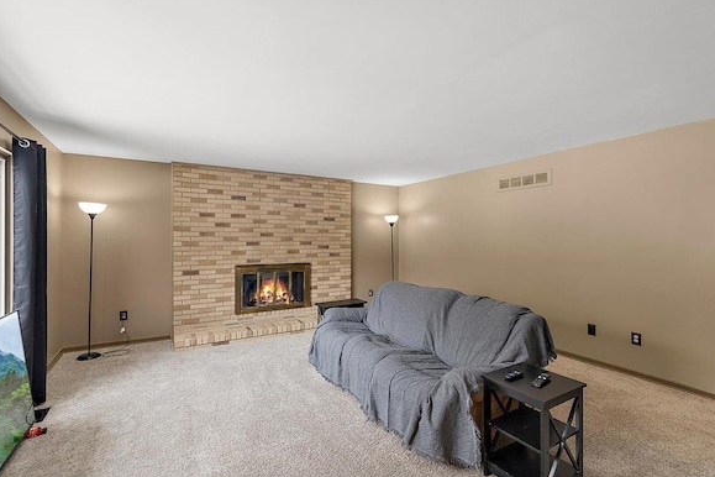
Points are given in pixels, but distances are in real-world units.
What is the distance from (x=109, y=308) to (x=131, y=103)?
2.86 meters

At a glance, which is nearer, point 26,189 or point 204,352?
point 26,189

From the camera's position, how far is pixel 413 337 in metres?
2.92

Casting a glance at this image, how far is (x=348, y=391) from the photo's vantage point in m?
2.87

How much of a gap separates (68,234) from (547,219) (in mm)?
5545

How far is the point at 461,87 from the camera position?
2.24m

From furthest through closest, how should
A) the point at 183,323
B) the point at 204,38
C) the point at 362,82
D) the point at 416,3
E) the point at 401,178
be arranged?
the point at 401,178 > the point at 183,323 > the point at 362,82 > the point at 204,38 > the point at 416,3

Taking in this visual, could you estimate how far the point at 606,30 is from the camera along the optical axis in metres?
1.60

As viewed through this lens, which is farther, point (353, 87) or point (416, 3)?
point (353, 87)

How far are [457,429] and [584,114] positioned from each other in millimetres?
2531

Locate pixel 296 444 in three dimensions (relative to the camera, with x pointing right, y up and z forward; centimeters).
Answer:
(-38, -130, 218)

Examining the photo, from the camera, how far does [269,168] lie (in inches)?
191

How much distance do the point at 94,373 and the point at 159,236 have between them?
175 centimetres

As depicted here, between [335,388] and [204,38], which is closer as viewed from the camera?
[204,38]

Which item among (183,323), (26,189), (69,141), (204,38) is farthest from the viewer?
(183,323)

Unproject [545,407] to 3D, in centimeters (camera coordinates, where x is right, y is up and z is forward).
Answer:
(88, -79, 158)

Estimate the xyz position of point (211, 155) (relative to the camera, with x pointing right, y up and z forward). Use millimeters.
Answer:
(-1715, 985, 4129)

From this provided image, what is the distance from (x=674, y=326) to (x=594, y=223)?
1133 mm

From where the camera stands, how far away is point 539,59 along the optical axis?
1882mm

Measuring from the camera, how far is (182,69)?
207 centimetres

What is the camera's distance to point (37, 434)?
2340 mm

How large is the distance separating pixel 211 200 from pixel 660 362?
207 inches

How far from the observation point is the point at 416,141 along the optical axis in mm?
3484
